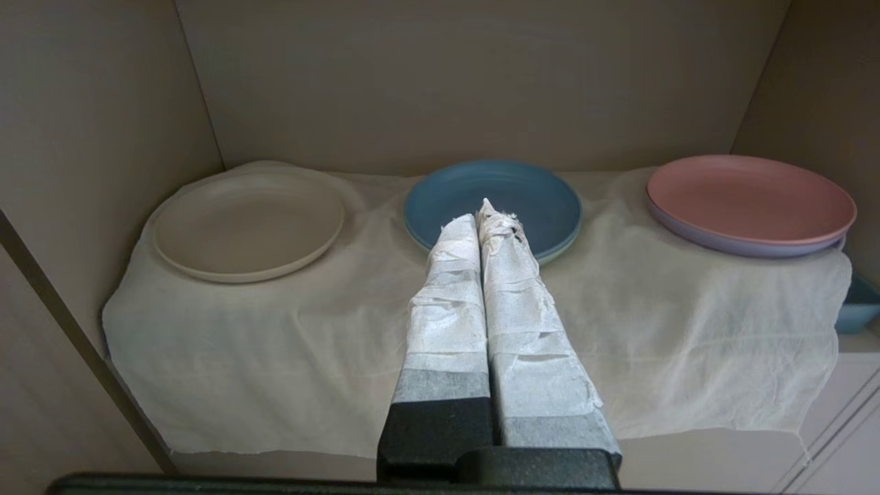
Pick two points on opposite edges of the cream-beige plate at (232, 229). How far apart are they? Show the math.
True size ≈ 20.0 cm
Endpoints: (154, 237), (343, 218)
Size in pixels = √((343 - 154)² + (237 - 218)²) = 190 px
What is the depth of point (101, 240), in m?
0.43
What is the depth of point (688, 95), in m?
0.63
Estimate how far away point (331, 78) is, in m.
0.61
